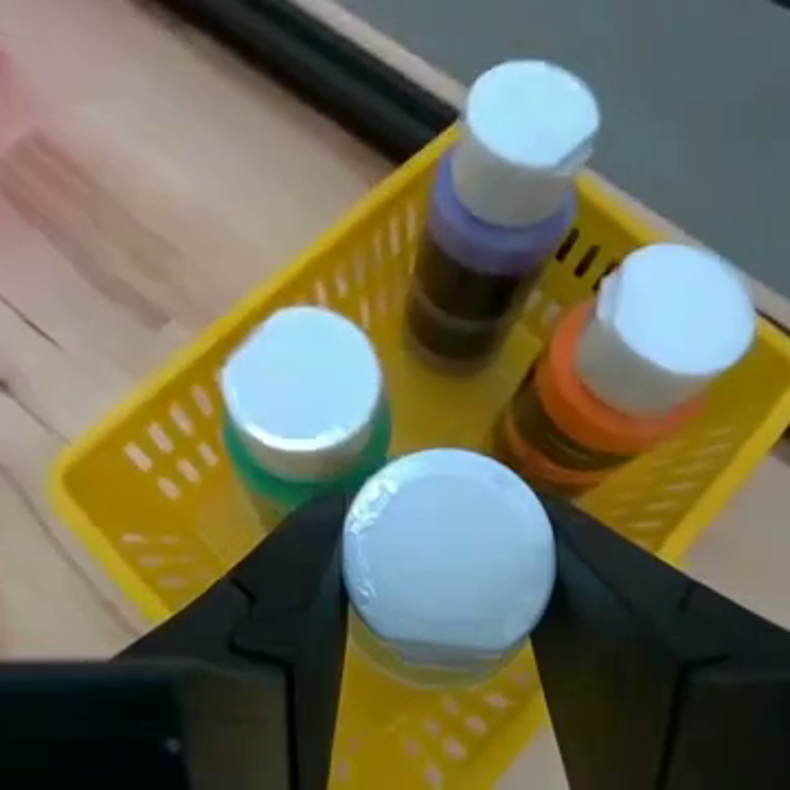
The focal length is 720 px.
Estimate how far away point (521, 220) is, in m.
0.154
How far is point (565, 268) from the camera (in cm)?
21.4
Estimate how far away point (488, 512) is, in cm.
8.8
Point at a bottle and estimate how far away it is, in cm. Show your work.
Pixel: (503, 205)
Edge pixels: (430, 194), (561, 238)
Size in pixels = √((561 - 430)² + (238 - 194)²) = 138 px
Real size ≈ 3.1 cm
Depth = focal length × real size / size in pixels = 720 × 3.1 / 138 = 16.2 cm
